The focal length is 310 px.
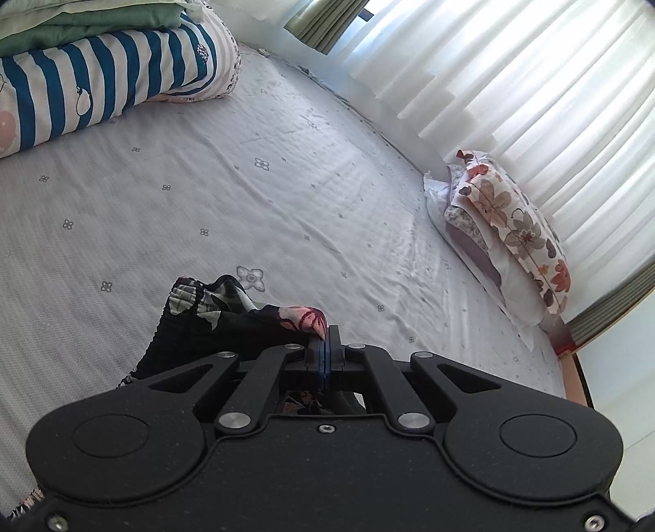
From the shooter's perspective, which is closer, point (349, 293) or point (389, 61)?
point (349, 293)

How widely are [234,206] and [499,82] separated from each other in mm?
1315

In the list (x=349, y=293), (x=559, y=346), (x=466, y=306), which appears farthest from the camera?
(x=559, y=346)

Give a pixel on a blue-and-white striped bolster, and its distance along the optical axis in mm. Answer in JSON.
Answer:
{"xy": [102, 82], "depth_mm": 274}

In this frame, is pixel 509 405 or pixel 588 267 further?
pixel 588 267

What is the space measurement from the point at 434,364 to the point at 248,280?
0.978 feet

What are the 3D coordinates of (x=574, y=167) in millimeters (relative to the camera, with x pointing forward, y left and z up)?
(1062, -1184, 427)

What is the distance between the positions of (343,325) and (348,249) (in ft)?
0.57

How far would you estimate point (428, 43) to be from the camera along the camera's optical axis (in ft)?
3.51

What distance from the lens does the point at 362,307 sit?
466 millimetres

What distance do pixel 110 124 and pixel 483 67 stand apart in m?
1.40

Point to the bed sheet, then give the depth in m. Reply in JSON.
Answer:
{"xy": [287, 197], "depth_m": 0.522}

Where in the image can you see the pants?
[213, 323]

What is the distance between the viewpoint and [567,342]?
1386mm

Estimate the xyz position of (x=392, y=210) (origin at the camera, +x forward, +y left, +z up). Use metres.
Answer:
(0.830, -0.180, 0.128)

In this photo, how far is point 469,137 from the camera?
1.23 m

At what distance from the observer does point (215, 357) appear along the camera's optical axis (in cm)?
9.1

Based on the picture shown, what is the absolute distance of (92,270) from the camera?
0.23 meters

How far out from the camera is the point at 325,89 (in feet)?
4.23

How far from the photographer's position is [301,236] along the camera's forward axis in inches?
18.75
